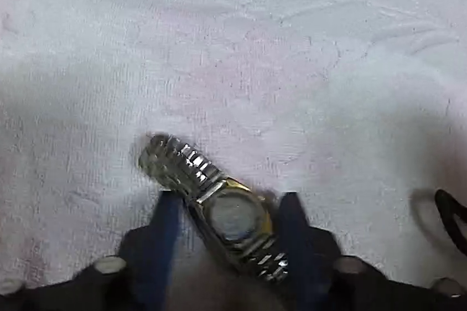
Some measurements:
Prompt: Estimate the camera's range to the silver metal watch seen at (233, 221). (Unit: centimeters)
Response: about 11.4cm

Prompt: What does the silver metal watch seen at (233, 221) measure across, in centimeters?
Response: about 2.3cm

